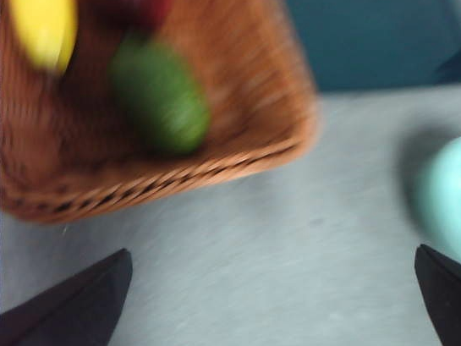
Q: open gripper how much for the avocado at (160, 106) (inches)? Round it. Say it as you would aloud.
A: Two inches.
Q: What depth would a depth sensor at the camera report for the avocado at (160, 106) (inches)? Round it. Say it as you would aloud.
A: Nine inches.
Q: What is the true length of the avocado at (160, 106), not its size in pixels (inches)? Round it. Say it as you would aloud.
A: Three inches.
